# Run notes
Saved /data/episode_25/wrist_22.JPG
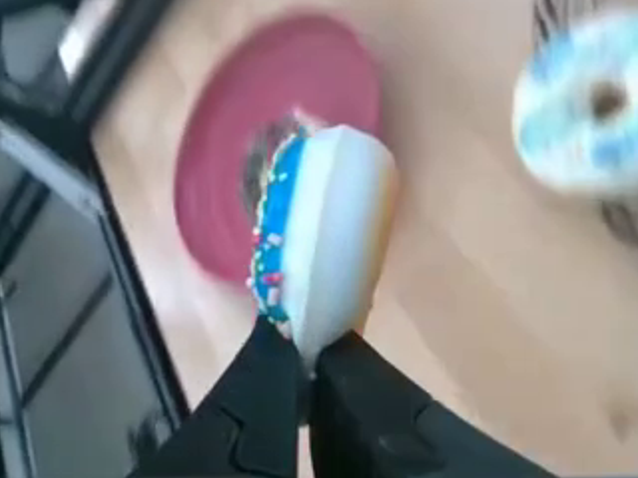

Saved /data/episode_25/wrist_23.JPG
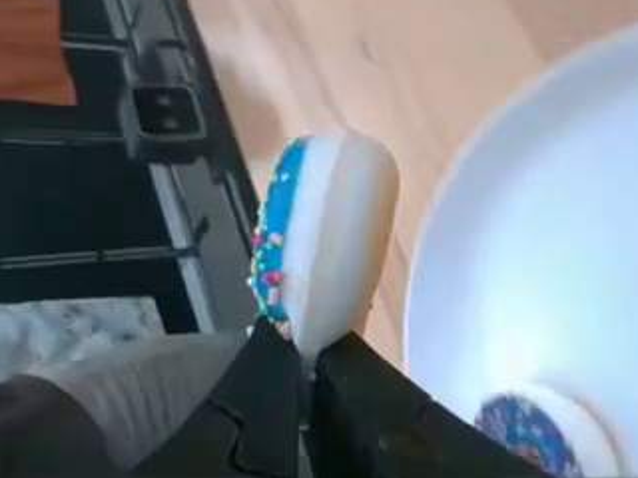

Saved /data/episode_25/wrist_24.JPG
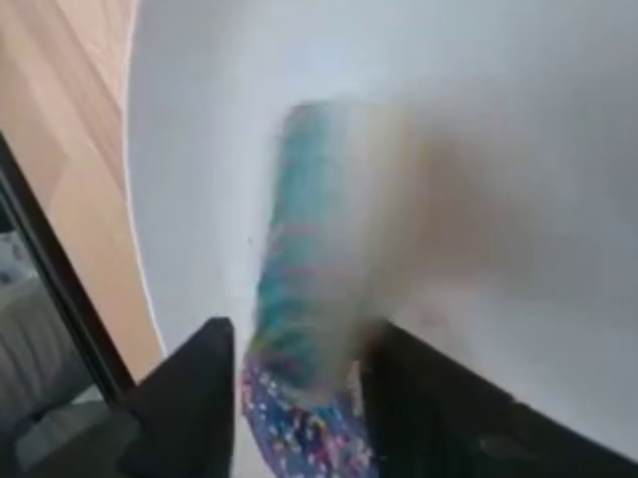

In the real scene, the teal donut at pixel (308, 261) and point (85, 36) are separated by 14.7cm, point to point.
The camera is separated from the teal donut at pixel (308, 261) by 9.2cm.
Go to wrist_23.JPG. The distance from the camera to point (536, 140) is 21.4cm.
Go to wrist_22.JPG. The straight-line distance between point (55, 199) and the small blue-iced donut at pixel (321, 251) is 71.9cm.
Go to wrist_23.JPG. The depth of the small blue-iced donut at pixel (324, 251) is 9.4cm.
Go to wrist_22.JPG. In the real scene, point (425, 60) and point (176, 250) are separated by 26.3cm, point to point.
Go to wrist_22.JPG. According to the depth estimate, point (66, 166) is 65.8cm from the camera.
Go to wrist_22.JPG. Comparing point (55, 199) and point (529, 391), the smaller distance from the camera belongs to point (529, 391).
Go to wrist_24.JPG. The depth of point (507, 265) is 10.6cm.
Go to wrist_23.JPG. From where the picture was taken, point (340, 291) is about 9.5cm away.
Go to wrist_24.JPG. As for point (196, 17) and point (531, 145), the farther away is point (196, 17).
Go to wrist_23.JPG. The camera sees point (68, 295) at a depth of 190.1cm.
